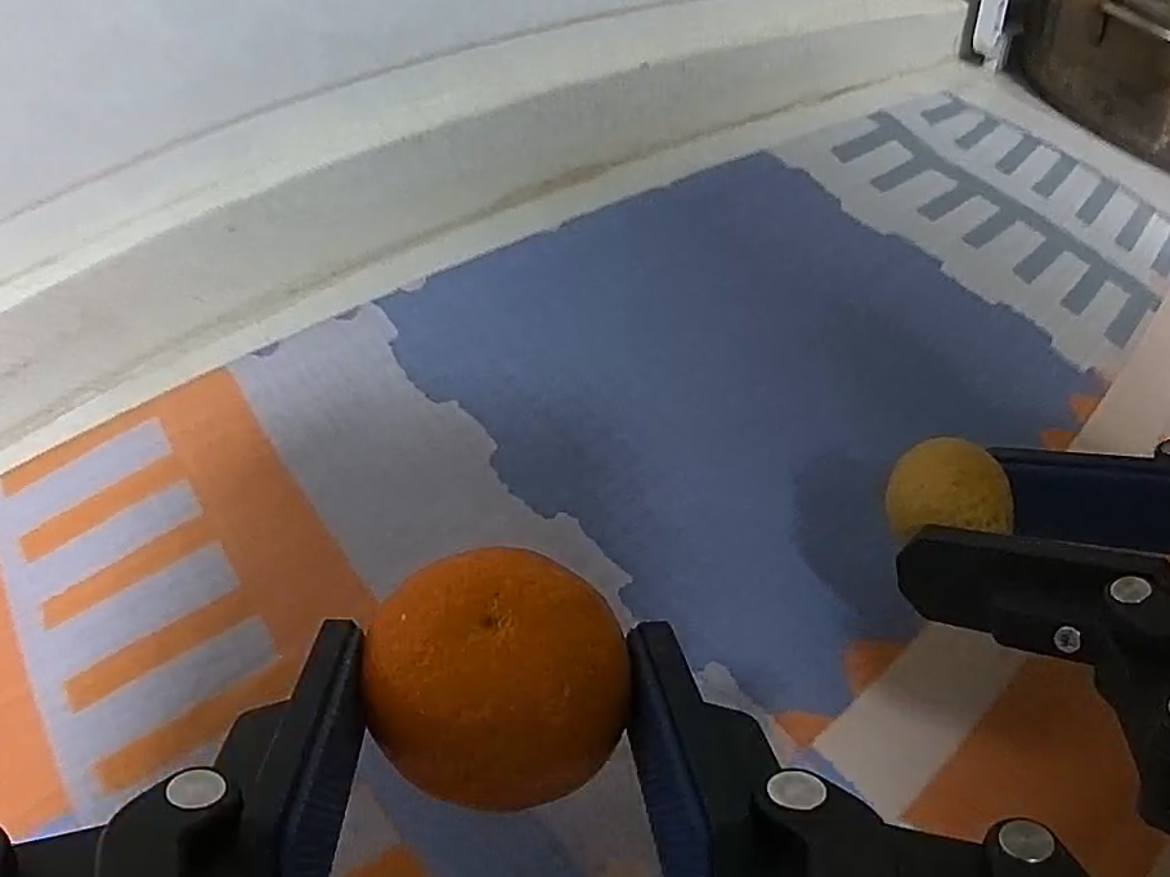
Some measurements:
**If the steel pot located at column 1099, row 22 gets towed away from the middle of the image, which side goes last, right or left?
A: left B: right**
A

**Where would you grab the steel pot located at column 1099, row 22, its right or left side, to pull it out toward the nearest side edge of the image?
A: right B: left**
A

